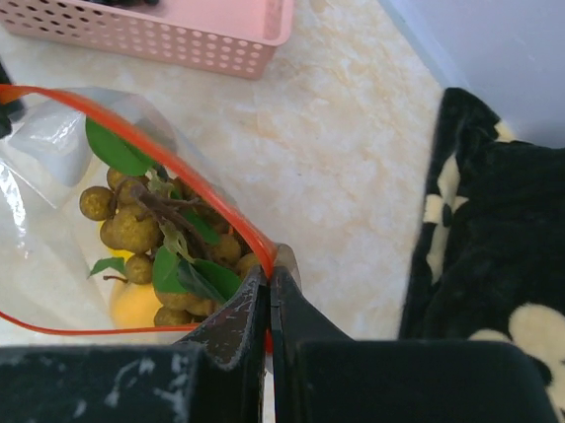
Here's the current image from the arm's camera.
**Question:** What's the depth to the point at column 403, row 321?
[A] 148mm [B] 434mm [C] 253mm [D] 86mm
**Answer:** B

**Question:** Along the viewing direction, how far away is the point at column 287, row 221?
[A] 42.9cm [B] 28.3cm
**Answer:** A

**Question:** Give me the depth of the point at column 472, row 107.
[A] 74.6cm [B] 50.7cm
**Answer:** B

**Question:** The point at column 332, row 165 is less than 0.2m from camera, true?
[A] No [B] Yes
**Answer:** A

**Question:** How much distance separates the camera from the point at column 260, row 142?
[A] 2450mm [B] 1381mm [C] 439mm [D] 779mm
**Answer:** C

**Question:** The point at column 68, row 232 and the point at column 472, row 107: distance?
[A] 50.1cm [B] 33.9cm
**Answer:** A

